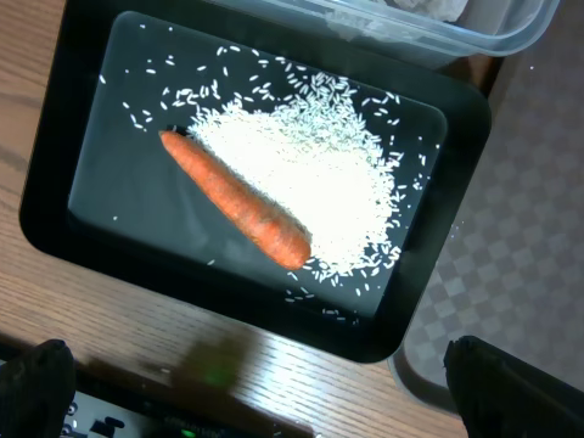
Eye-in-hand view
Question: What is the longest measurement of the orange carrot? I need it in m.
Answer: 0.134

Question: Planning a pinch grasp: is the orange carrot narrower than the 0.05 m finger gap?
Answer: yes

